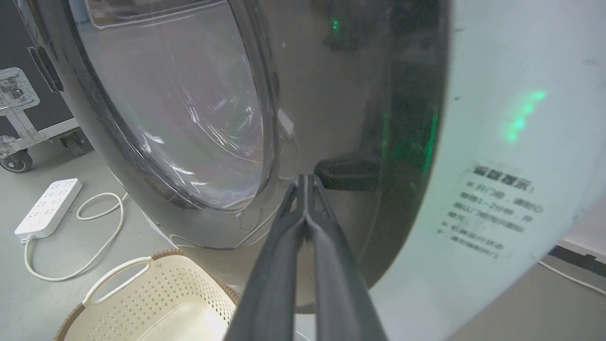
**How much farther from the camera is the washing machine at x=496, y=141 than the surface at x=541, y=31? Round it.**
Approximately 2 cm

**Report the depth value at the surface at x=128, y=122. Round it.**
Approximately 32 cm

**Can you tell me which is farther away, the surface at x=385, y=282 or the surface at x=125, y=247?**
The surface at x=125, y=247

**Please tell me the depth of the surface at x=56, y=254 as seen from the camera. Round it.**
Approximately 59 cm

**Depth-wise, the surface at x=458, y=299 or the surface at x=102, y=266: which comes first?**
The surface at x=458, y=299

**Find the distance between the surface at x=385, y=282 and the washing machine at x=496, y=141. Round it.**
Approximately 12 cm

